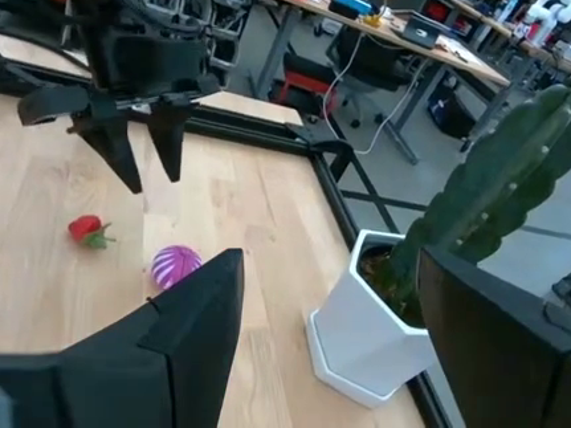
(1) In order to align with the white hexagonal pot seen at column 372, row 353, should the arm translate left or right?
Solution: right
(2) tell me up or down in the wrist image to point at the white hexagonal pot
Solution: down
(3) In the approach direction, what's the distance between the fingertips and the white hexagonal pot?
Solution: roughly 8.9 in
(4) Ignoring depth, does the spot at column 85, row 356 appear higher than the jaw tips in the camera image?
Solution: no
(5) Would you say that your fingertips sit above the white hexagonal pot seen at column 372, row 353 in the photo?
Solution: yes
